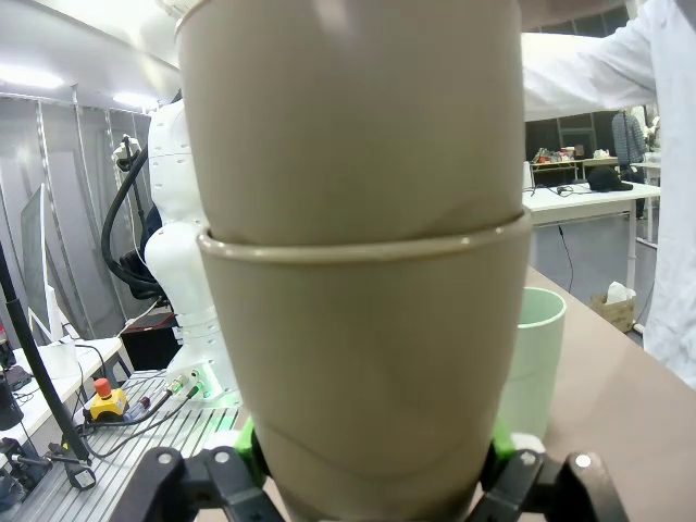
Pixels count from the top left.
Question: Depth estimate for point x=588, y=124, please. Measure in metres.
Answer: 5.192m

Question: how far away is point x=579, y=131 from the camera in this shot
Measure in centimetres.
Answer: 522.7cm

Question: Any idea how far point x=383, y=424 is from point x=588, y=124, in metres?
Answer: 6.930m

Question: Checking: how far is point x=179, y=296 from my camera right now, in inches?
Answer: 29.7in

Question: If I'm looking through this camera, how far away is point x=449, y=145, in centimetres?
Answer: 5.7cm

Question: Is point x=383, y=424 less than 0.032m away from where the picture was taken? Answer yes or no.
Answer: no

